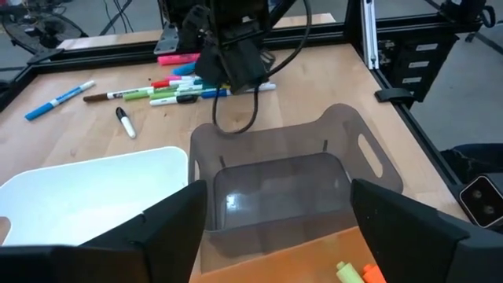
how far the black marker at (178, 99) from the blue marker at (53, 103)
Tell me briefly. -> Somewhere around 24.7cm.
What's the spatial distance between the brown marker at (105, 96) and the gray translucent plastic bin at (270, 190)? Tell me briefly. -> roughly 38.1cm
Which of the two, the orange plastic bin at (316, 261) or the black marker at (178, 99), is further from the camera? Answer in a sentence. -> It's the black marker.
